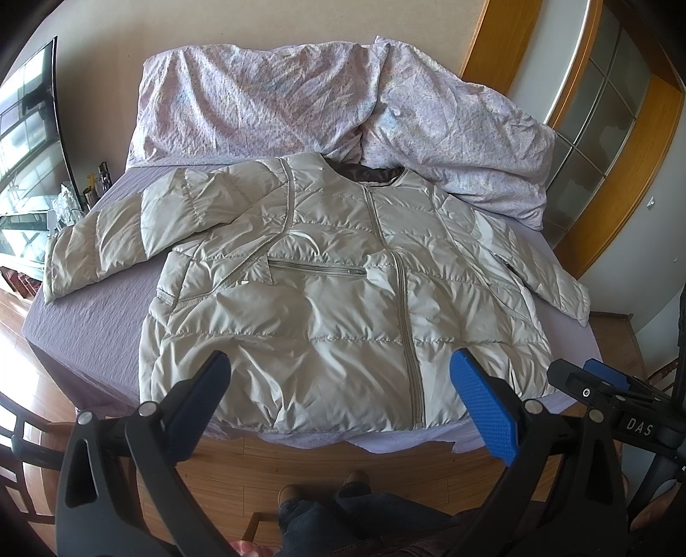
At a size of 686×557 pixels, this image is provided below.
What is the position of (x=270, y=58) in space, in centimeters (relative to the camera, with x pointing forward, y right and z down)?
(39.3, -15.1, -46.7)

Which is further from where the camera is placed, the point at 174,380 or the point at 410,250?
the point at 410,250

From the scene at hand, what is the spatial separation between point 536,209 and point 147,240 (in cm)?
91.8

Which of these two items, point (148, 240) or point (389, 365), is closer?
point (389, 365)

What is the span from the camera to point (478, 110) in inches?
18.72

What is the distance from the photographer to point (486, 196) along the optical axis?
23.00 inches

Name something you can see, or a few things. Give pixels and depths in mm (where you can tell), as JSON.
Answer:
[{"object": "jacket", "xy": [326, 296], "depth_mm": 290}, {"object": "bed", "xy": [86, 343]}]

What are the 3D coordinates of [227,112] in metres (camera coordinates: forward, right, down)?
(0.446, -0.248, -0.359)

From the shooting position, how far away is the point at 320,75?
44.1 cm

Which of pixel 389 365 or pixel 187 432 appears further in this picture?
pixel 389 365

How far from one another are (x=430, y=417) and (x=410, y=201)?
411 millimetres

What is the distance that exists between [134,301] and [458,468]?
3.606ft

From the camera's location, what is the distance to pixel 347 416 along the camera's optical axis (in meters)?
0.206

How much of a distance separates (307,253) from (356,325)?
0.108 m

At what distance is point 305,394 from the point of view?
20.7cm

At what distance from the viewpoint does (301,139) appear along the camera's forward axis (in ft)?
1.652

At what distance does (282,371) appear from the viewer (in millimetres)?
216

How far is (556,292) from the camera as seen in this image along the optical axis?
448 mm
